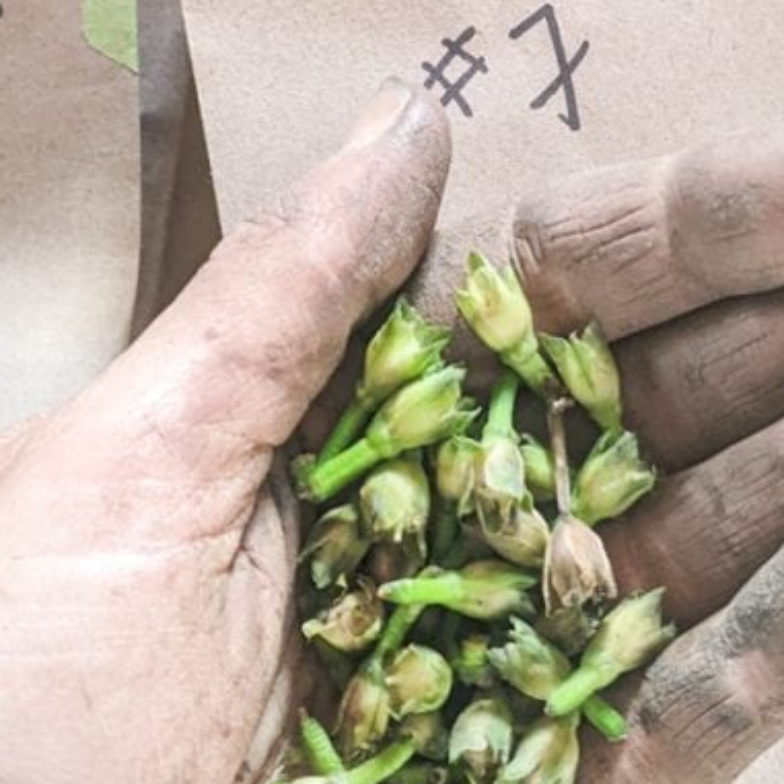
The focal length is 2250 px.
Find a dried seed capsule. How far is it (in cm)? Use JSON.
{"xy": [468, 589], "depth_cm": 35.0}
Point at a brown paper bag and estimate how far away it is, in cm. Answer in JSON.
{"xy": [647, 81], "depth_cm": 42.0}
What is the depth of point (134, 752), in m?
0.324
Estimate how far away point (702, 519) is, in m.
0.365
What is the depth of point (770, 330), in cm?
36.7
